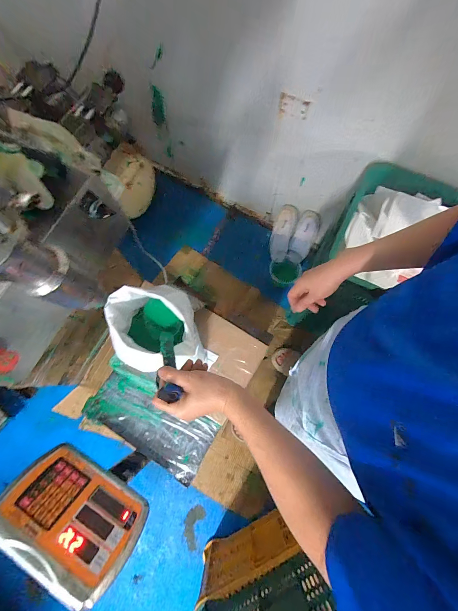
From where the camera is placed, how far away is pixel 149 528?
3.381 ft

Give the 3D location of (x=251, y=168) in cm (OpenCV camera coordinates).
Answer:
(9.6, -58.5, 116.8)

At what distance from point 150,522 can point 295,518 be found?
1.04 metres

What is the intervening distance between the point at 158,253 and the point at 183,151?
1.516 feet

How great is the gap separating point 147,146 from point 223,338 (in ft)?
3.27

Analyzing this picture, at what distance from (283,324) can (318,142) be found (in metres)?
0.70

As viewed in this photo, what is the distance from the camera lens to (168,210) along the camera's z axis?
1261mm

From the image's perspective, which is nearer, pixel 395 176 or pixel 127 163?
pixel 395 176

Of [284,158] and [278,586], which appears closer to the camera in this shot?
[278,586]

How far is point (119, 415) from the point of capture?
652mm

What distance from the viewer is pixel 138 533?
49.6cm

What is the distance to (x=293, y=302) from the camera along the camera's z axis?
534mm

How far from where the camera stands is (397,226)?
2.560 feet

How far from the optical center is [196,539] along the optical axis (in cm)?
102.9

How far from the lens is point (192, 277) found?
1286mm

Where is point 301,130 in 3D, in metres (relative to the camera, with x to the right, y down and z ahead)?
(0.229, -0.554, 0.868)

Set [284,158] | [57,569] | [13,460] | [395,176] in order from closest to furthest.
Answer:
[57,569] < [395,176] < [284,158] < [13,460]

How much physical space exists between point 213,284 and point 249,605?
101.7cm

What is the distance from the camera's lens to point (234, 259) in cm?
136.4

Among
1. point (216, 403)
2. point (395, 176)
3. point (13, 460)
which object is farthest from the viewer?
point (13, 460)

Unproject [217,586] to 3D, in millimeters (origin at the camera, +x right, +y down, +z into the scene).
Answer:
(-33, 813, 783)

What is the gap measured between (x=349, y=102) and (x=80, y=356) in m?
1.08

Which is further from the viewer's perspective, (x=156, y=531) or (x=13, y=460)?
(x=13, y=460)
